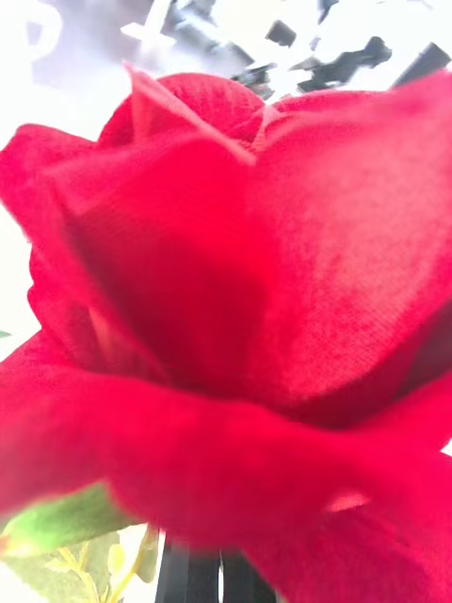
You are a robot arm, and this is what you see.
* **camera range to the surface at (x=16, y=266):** 45cm.
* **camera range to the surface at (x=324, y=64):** 195cm.
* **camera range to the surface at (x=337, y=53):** 192cm.
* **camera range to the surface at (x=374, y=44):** 185cm.
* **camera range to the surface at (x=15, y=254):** 46cm.
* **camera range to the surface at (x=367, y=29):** 188cm.
